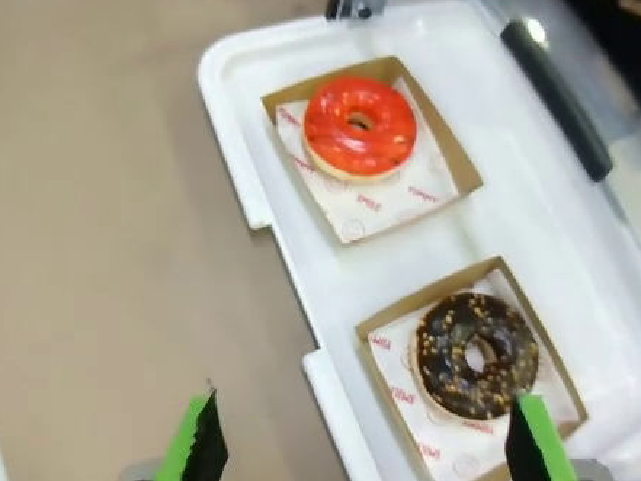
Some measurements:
Q1. The chocolate donut @ (x=480, y=321) would end up on which side, left or right, if the picture were turned through 180°?
A1. Left.

Q2. If the chocolate donut @ (x=480, y=321) were pushed to the right in the image, would it end up nearer the photo's centre?
A2. No.

Q3. If the photo is rotated 90 degrees clockwise, which ends up farther left: the red-glazed donut @ (x=361, y=127) or the chocolate donut @ (x=480, y=321)?
A3. The chocolate donut.

